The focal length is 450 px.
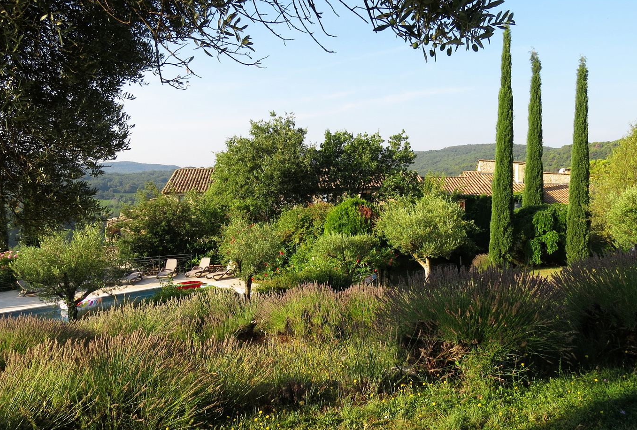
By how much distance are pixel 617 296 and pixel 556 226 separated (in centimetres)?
1569

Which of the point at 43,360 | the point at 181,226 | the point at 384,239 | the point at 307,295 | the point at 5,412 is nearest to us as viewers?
the point at 5,412

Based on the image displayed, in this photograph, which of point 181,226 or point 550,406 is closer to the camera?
point 550,406

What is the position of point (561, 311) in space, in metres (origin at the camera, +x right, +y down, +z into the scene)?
(2.62, 1.04, 4.74)

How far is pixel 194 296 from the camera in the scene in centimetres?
764

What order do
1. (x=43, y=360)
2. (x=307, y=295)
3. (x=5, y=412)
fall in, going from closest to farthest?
(x=5, y=412)
(x=43, y=360)
(x=307, y=295)

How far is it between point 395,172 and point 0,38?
1934cm

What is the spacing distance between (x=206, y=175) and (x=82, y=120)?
31506 mm

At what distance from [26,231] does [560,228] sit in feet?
63.9

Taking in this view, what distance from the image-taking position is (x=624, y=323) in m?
4.52

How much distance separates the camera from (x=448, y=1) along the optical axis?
2.69 meters

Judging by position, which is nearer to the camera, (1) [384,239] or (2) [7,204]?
(2) [7,204]

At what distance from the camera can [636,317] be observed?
4.48 meters

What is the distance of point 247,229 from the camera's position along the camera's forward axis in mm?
11398

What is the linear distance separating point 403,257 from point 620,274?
38.1ft

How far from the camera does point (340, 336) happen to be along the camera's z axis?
5886 mm

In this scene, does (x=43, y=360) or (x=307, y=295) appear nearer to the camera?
(x=43, y=360)

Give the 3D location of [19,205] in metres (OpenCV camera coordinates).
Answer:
(-2.73, -0.09, 4.26)

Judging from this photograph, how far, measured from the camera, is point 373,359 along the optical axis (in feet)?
14.6

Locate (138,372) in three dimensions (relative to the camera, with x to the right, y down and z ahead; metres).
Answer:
(-1.47, 1.29, 3.75)

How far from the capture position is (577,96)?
1822 cm

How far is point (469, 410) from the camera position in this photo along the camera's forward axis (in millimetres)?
3667

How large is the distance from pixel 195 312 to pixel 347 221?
7.08m
